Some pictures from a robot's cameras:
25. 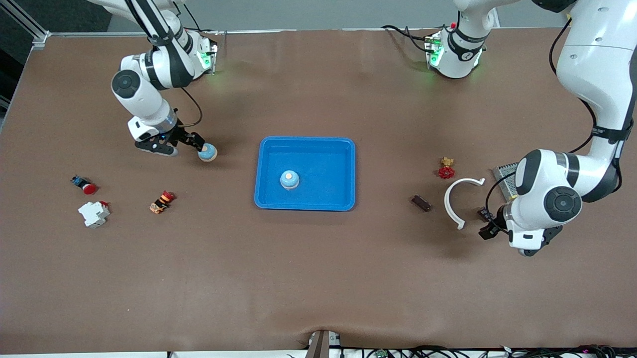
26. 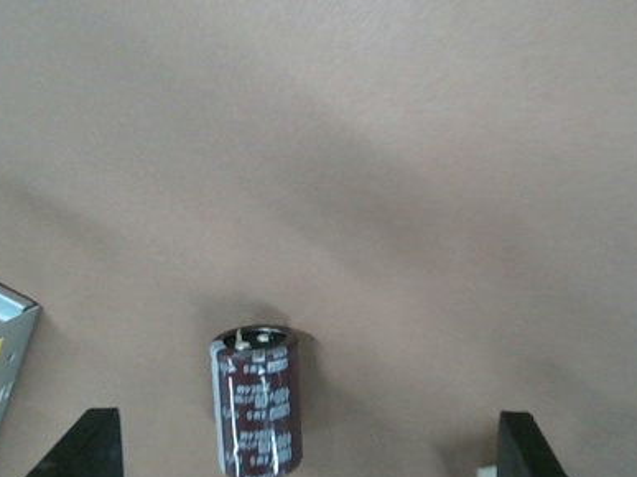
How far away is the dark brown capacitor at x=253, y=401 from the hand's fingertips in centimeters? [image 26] 5.4 centimetres
